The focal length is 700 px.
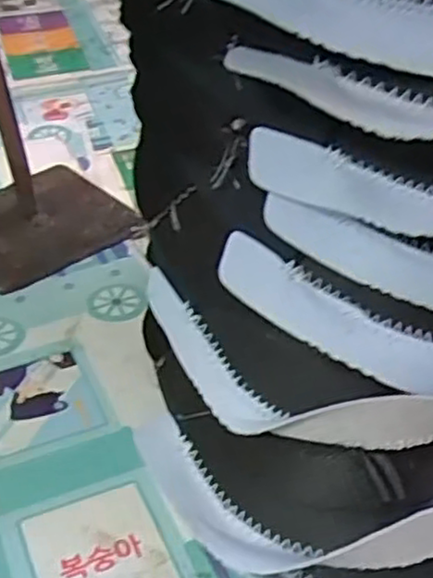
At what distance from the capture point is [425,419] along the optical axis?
0.994 feet

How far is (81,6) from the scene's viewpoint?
0.973m

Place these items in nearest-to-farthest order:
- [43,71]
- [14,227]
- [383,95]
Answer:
1. [383,95]
2. [14,227]
3. [43,71]

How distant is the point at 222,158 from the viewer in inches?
12.75

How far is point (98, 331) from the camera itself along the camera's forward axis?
44.9 centimetres

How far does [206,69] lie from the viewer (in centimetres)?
30.8

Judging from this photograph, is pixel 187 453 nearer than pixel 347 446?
No

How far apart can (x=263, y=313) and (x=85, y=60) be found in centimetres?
60.5

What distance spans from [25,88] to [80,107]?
0.083 meters

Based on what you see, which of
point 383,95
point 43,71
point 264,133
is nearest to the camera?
point 383,95

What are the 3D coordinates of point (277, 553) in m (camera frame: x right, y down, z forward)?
(0.027, 0.119, 0.315)

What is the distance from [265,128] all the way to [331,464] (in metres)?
0.150

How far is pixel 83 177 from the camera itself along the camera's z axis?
1.957ft

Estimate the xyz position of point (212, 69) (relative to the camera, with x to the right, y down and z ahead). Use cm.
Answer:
(-0.2, -9.4, 30.5)

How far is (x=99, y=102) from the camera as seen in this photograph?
72.5cm

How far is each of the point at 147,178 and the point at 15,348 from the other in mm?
143

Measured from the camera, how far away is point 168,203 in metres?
0.363

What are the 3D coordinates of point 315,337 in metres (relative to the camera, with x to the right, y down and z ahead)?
(0.043, 0.021, 0.308)

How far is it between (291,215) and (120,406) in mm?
158

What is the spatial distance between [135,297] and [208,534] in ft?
0.629

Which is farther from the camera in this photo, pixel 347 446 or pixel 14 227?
pixel 14 227

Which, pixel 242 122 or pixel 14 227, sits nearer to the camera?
pixel 242 122

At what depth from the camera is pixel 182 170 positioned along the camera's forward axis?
35.0 centimetres
